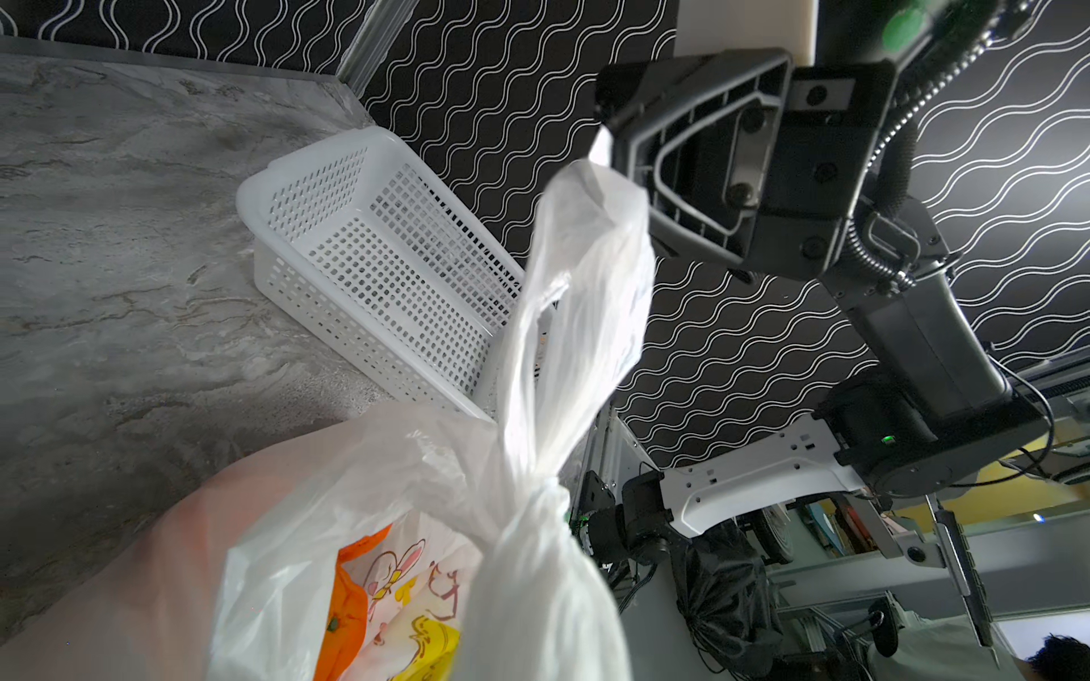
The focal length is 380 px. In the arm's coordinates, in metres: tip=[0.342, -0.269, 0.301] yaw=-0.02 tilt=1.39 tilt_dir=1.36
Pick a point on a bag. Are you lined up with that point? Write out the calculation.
Bag: pixel (721, 577)
Going straight down, the gripper lands at: (194, 677)
Error right in the image ≈ 0.021 m
Error up in the image ≈ -0.012 m (as if seen from straight overhead; perspective puts the point's pixel above the landing spot)
Image right, in the arm's axes = (cos(yaw), sin(yaw)) = (cos(-0.02), sin(-0.02)) = (1.000, -0.020)
Image up, in the arm's axes = (-sin(yaw), cos(yaw)) = (0.020, 1.000)
Move = error right × image right + error up × image up = 0.021 × (1.000, -0.020) + (-0.012) × (0.020, 1.000) = (0.021, -0.012) m
Goal = tip + move = (0.342, -0.269) + (0.021, -0.012) = (0.363, -0.281) m
Length of the move = √(0.021² + (-0.012)²) = 0.024 m
Lined up (within 0.02 m)? 0.024 ≥ 0.02, so no
